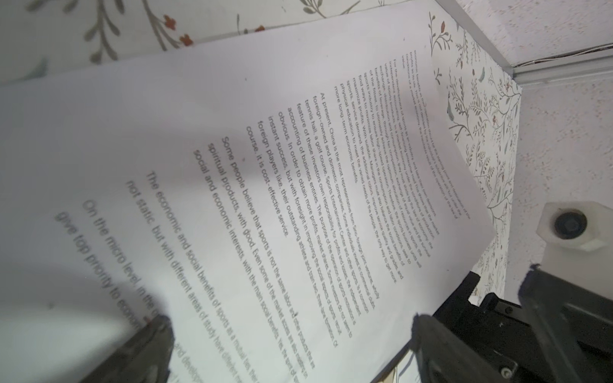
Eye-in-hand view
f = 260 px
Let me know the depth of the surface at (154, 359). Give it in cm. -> around 7.9 centimeters
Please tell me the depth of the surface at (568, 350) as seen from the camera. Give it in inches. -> around 4.7 inches
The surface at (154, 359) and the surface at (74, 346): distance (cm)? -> around 2.8 centimeters
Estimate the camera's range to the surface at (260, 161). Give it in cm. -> around 12.1 centimeters
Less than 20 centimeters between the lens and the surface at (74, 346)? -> yes
